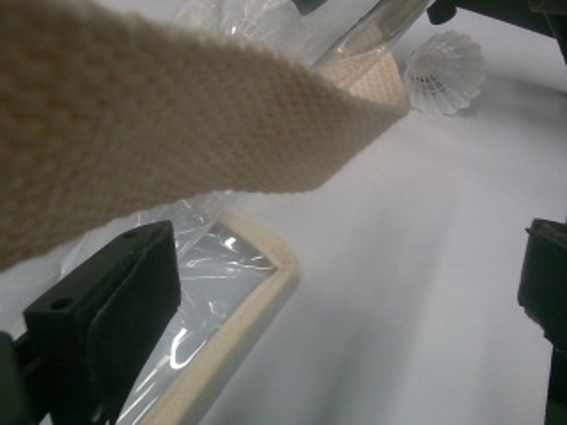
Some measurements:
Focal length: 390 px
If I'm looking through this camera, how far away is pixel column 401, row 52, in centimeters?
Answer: Approximately 38.7 centimeters
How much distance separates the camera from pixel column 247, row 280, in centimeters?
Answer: Approximately 16.9 centimeters
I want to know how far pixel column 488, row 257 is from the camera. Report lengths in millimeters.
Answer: Approximately 201 millimeters
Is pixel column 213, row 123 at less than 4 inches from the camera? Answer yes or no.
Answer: Yes
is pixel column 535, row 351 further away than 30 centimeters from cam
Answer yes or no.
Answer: No
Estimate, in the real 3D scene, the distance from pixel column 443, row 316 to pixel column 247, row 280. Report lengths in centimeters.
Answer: Approximately 9.2 centimeters
